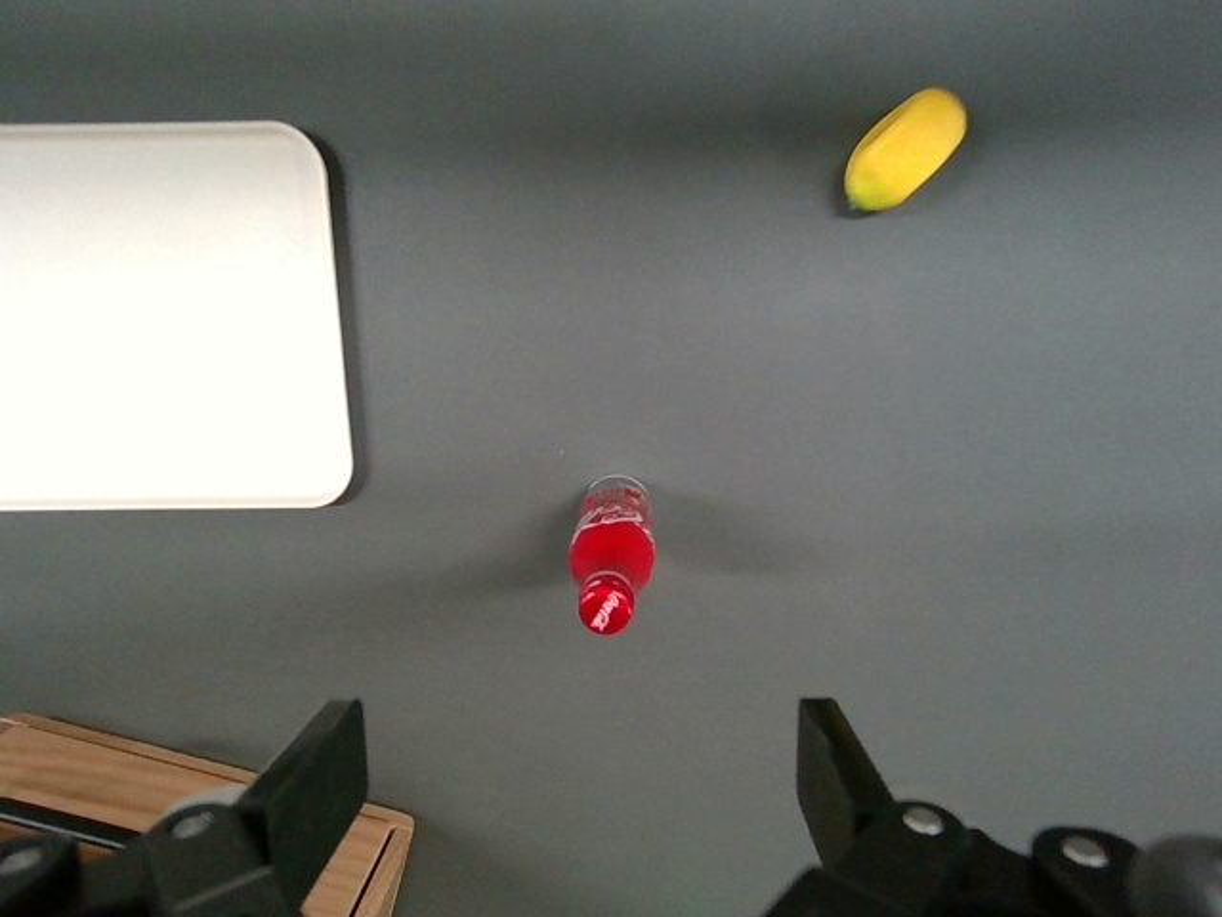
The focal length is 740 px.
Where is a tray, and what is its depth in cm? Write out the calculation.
Pixel: (153, 316)
Edges: (174, 125), (177, 509)
Apparent size = √((177 − 174)² + (509 − 125)²) = 384 px
True size ≈ 27.2 cm
Depth = focal length × true size / apparent size = 740 × 27.2 / 384 = 52.4 cm
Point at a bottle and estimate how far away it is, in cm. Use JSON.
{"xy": [611, 556], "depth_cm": 40.8}
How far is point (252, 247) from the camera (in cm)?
51.2
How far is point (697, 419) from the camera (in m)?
0.536
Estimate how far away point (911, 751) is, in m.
0.591
